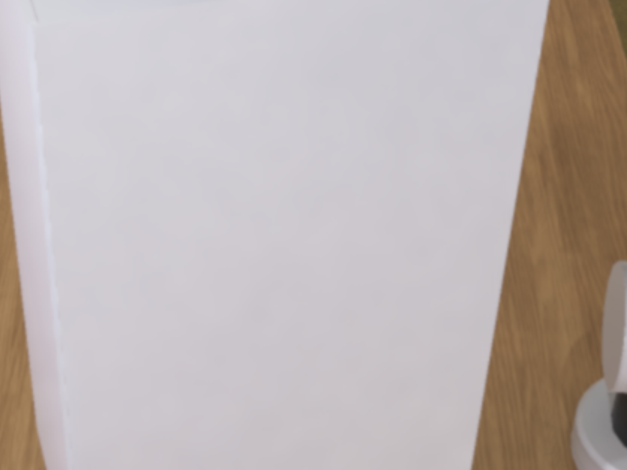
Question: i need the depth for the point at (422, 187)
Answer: 891 millimetres

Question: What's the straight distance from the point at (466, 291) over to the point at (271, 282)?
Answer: 133 millimetres

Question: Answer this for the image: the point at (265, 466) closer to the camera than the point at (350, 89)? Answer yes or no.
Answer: No

